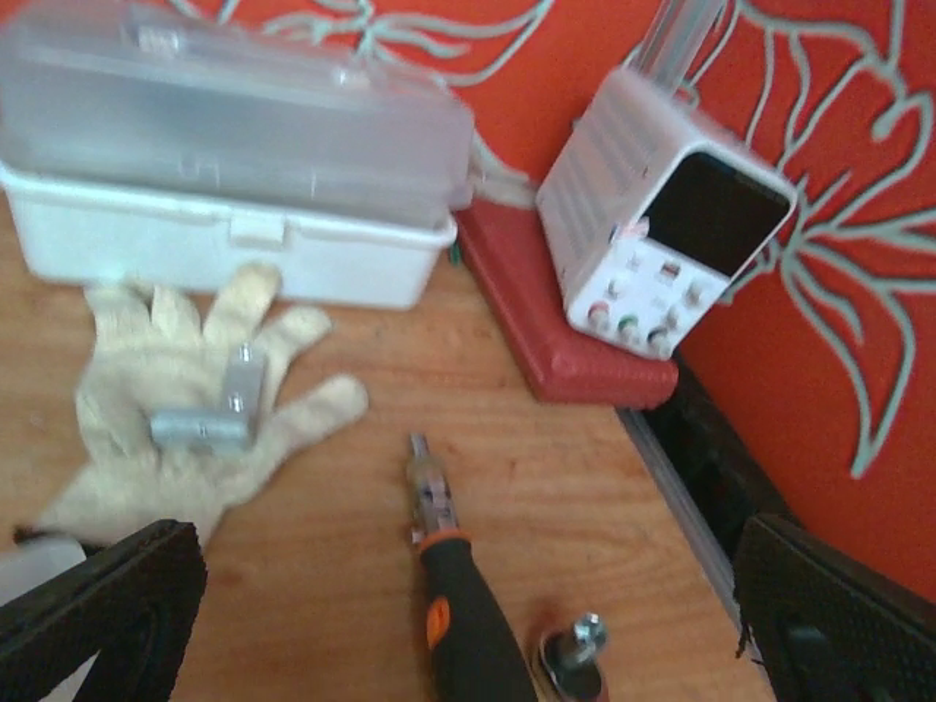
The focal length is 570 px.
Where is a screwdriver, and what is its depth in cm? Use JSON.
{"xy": [478, 664], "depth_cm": 22.1}
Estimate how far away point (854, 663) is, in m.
0.07
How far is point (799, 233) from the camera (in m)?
0.40
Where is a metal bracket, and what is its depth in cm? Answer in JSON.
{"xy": [225, 427], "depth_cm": 27.8}
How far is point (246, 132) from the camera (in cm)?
31.2
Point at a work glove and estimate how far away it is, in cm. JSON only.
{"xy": [157, 359], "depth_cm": 31.4}
